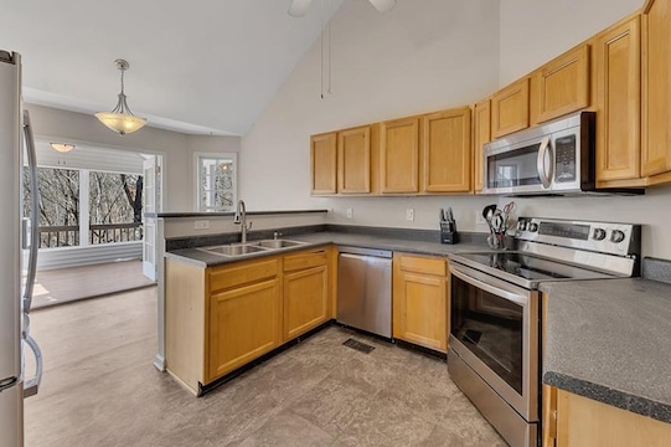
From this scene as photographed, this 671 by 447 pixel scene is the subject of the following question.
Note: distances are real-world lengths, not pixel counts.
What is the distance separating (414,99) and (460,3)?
94 centimetres

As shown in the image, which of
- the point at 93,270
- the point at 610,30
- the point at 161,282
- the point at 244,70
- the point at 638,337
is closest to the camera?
the point at 638,337

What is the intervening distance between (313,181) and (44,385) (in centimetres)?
271

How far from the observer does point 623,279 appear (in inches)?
55.6

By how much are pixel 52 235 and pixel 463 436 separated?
8.02 metres

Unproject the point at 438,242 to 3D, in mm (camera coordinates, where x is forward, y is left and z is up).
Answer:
(2909, -1010, -176)

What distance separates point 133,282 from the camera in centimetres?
510

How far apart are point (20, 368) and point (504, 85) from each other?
3270 mm

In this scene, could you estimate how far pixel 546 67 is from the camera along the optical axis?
1.71 m

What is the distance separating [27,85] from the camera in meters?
3.42

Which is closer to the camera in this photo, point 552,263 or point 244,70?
point 552,263

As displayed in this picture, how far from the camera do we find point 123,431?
1.85 metres

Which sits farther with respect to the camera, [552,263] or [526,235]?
[526,235]

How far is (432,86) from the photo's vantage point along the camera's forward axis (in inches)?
117

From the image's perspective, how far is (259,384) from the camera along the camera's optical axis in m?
2.24

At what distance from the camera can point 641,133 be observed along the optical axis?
1.21 meters

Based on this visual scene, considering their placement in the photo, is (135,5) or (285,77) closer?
(135,5)

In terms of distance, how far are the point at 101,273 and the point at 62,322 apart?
2620mm

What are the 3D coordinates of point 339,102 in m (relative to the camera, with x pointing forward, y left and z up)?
(3.74, -0.07, 1.52)

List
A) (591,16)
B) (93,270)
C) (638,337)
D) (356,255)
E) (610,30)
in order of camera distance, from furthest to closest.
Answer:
(93,270)
(356,255)
(591,16)
(610,30)
(638,337)

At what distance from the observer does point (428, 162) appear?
8.78 feet

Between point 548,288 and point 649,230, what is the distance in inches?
27.4

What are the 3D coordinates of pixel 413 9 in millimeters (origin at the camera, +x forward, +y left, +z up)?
(3039, -832, 2252)
